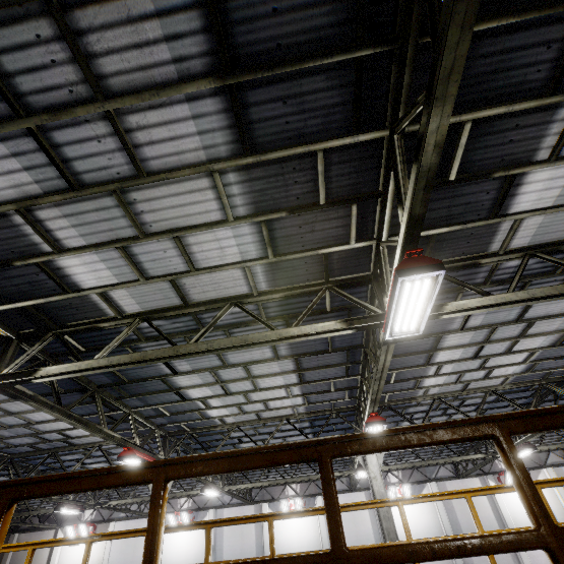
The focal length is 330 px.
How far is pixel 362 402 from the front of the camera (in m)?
11.6

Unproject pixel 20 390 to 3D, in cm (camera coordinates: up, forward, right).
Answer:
(-227, 655, -543)

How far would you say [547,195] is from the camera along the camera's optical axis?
17.8ft

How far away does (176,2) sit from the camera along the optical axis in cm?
320

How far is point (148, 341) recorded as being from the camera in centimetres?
739

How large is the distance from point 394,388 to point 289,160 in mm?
9485

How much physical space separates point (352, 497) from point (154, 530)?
25981 millimetres

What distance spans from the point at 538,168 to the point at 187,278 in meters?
5.85

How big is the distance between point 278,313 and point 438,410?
403 inches

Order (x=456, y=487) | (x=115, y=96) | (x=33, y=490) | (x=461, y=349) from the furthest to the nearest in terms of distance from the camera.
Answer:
1. (x=456, y=487)
2. (x=461, y=349)
3. (x=115, y=96)
4. (x=33, y=490)

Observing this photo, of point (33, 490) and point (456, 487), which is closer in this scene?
point (33, 490)

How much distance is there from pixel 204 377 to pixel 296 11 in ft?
27.3

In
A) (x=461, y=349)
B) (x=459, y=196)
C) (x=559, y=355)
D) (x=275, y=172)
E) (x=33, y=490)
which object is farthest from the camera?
(x=559, y=355)

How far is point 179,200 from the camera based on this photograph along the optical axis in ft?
15.7

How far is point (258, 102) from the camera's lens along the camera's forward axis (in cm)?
392

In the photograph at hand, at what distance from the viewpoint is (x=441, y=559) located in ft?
4.89

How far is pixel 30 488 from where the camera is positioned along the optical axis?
76.5 inches

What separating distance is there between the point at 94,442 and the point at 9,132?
41.9 feet

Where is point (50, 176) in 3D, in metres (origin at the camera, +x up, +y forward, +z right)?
(1.38, 4.31, -3.06)

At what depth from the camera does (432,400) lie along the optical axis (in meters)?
12.7

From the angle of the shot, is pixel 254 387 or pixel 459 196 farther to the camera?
pixel 254 387

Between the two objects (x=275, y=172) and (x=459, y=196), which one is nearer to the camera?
(x=275, y=172)

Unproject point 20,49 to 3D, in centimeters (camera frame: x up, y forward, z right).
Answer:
(231, 332, -260)
